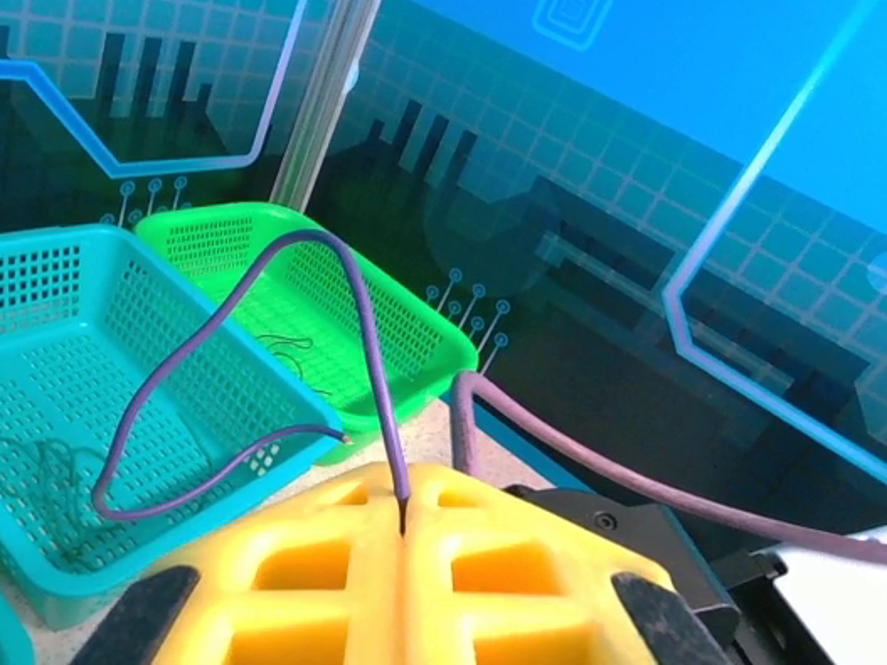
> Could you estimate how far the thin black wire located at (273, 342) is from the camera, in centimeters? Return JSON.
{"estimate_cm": 78.5}
